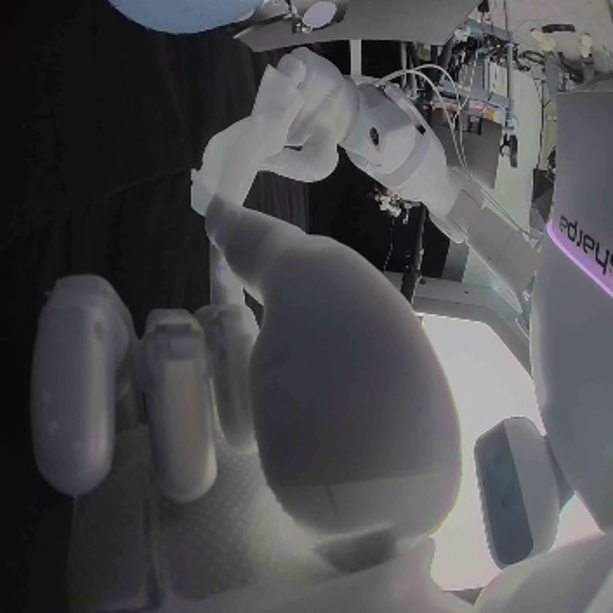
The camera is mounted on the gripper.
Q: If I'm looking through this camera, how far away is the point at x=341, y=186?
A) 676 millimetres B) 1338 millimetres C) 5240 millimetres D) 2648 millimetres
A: D) 2648 millimetres
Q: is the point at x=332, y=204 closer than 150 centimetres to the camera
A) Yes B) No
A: B) No
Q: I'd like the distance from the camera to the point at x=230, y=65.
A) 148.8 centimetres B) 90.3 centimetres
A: B) 90.3 centimetres
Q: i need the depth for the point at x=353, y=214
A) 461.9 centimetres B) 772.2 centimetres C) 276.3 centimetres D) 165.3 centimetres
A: C) 276.3 centimetres
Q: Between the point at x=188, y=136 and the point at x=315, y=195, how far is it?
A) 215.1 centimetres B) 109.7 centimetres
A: A) 215.1 centimetres
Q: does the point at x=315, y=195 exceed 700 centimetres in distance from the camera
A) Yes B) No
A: B) No
